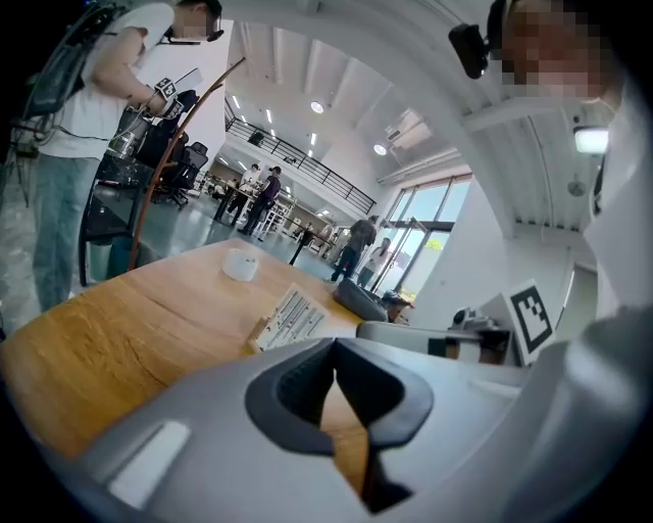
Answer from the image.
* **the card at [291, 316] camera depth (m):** 0.25
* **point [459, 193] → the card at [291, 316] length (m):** 4.79
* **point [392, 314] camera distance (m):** 2.95
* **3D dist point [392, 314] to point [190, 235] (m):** 3.60
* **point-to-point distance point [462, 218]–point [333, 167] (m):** 4.60
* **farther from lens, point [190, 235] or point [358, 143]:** point [358, 143]
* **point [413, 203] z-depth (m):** 4.64
